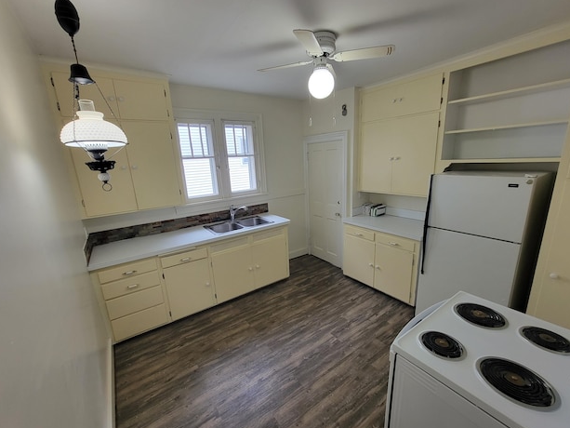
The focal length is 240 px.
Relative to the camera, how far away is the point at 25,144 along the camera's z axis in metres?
1.18

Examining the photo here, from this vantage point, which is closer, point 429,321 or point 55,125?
point 429,321

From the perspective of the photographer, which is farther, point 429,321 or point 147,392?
point 147,392

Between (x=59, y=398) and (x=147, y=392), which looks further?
(x=147, y=392)

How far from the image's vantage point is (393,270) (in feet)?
9.21

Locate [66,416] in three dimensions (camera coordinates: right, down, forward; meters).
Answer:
(-0.81, 0.75, 0.88)

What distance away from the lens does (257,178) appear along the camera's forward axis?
3601 mm

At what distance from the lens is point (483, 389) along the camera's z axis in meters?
0.89

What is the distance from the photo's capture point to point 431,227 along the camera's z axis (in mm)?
2327

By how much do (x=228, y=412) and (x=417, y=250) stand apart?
2.24 meters

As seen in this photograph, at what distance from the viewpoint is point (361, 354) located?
2.13 metres

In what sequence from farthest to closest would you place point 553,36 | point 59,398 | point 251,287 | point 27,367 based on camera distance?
point 251,287 → point 553,36 → point 59,398 → point 27,367

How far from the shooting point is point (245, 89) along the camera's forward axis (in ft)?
10.3

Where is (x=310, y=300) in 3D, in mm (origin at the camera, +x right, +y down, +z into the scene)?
(310, 1067, 2971)

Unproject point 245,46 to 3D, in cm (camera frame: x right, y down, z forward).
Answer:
(-31, -130, 190)

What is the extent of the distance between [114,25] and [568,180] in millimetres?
3191

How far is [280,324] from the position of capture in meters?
2.57

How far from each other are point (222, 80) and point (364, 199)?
7.86 ft

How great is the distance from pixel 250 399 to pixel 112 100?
9.26 ft

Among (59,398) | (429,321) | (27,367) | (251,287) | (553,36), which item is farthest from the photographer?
(251,287)

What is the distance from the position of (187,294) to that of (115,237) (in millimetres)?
1006

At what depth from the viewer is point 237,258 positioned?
9.53 feet

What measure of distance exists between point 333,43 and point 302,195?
2494 mm
